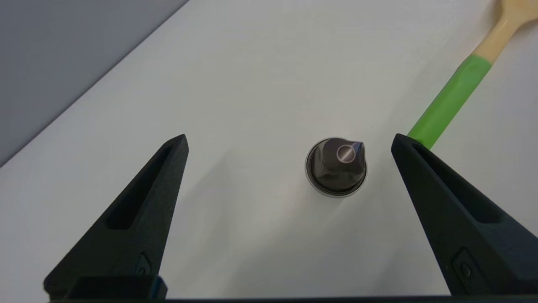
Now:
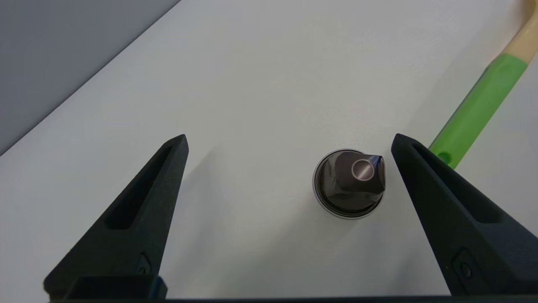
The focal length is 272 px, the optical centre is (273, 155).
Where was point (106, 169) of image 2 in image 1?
[124, 156]
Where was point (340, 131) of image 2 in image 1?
[330, 122]
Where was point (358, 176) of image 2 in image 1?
[341, 158]
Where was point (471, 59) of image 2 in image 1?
[446, 59]
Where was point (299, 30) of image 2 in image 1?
[295, 31]
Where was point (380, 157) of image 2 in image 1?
[361, 143]
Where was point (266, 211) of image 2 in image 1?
[264, 191]
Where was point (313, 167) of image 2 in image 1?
[306, 154]
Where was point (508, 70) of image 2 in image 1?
[475, 70]
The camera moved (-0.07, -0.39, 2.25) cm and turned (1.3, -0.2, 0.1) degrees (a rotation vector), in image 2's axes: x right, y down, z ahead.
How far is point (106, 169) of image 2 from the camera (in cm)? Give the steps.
Match in image 1: (124, 156)
Lens distortion: small
Without the rotation = (124, 156) rotated by (-1.3, 0.2, -0.1) degrees = (125, 162)
Parallax in x = 125 - 106 = 19 px
Pixels from centre = 125 - 273 = -148 px
Depth = (focal length * move right - pixels from centre * move ahead) / parallax = (272 * (-0.07) - (-148) * 2.25) / 19 = (-19.04 - (-333)) / 19 = 313.96 / 19 = 16.5 cm
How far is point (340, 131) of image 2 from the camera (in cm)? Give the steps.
Match in image 1: (330, 122)
Lens distortion: small
Without the rotation = (330, 122) rotated by (-1.3, 0.2, -0.1) degrees = (331, 128)
Parallax in x = 331 - 340 = -9 px, too small to triangulate
Estimated depth ≈ 15.7 cm
